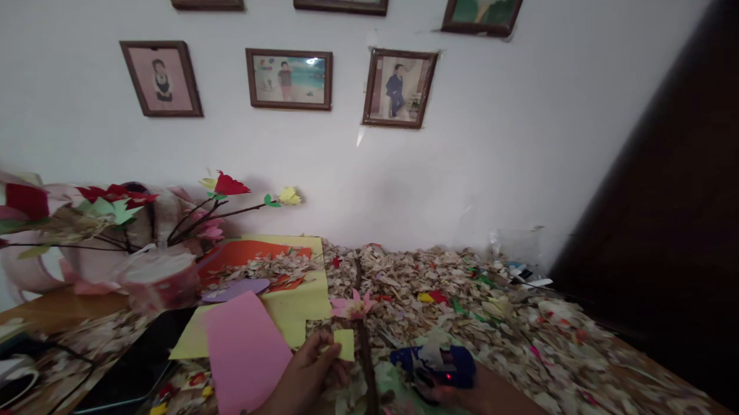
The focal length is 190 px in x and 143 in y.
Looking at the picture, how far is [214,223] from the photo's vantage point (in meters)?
0.467

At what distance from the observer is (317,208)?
579 millimetres

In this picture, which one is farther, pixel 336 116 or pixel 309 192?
pixel 309 192

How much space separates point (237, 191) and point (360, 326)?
45.8cm

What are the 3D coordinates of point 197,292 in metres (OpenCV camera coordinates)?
(-0.373, 0.245, 0.370)

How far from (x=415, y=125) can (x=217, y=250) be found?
72.8cm

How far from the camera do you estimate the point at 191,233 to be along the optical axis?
43.9 centimetres

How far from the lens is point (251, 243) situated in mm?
565

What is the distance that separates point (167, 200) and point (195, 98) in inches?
13.16

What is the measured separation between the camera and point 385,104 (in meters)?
0.466

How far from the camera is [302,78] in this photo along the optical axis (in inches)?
16.93

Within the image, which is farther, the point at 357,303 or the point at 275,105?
the point at 275,105

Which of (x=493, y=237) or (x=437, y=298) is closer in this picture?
(x=437, y=298)

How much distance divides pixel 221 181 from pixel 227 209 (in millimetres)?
199

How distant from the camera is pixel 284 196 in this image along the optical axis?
0.497 metres

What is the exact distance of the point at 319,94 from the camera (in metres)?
0.447

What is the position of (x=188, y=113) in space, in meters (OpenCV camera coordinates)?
(-0.454, -0.312, 0.426)

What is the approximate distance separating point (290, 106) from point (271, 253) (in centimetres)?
54.1

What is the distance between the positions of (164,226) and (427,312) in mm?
654

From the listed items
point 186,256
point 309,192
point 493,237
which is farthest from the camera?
point 493,237

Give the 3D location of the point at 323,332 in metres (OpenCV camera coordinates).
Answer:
(-0.071, 0.251, 0.276)

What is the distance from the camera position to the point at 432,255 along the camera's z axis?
2.115 ft

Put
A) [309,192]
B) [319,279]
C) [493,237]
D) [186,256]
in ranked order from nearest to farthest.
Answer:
[186,256], [319,279], [309,192], [493,237]
